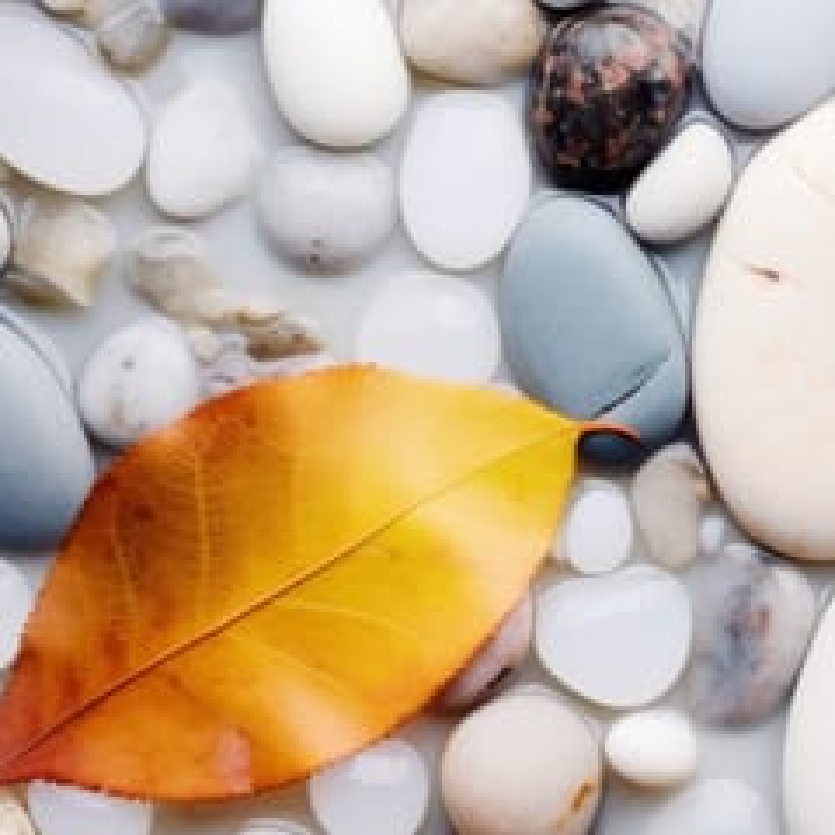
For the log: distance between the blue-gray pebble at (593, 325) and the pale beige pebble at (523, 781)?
Looks like 5.2 cm.
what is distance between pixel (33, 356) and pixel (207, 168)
approx 2.9 cm
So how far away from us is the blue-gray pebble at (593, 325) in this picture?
42.6 cm, roughly.
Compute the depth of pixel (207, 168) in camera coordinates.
Pixel (207, 168) sits about 43.2 cm away.
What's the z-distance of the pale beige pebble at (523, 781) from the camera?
It's 42.0 cm away.
